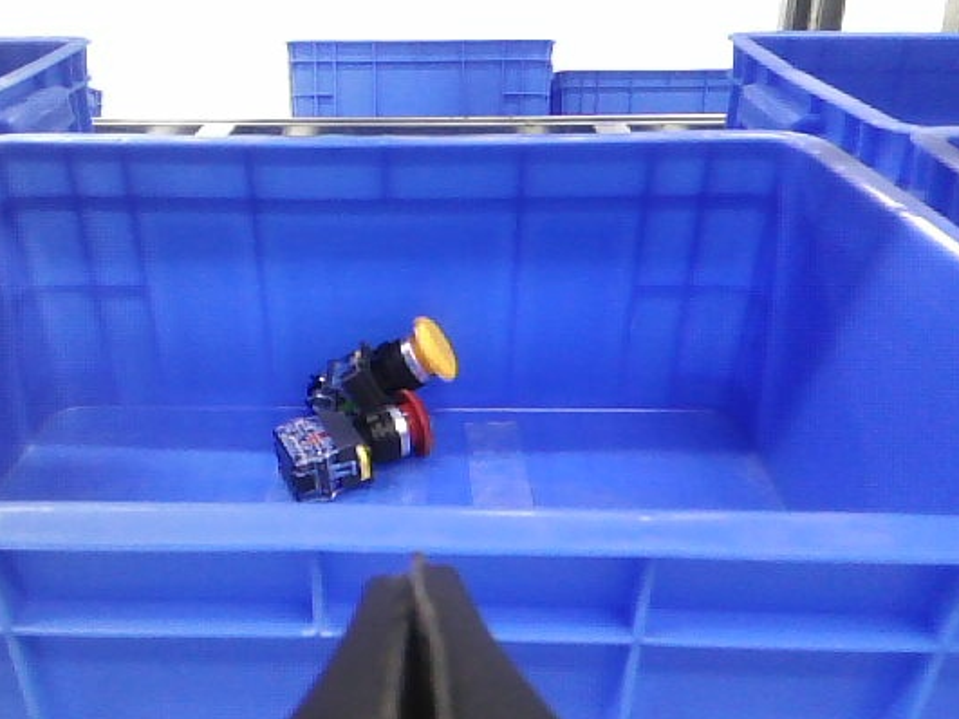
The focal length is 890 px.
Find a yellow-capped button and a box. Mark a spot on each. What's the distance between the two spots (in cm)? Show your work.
Yellow-capped button: at (428, 353), depth: about 46.8 cm
Box: at (403, 528), depth: about 18.2 cm
Gap in the image plane: about 5.2 cm
Depth gap = 46.8 - 18.2 = 28.6 cm
Straight-line distance = sqrt(gap in the image plane^2 + depth gap^2) = sqrt(5.2^2 + 28.6^2) = 29.1 cm
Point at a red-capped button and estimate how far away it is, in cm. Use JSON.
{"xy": [407, 429], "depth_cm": 46.7}
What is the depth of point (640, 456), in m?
0.483
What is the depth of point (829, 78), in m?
0.734
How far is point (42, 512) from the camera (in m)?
0.187
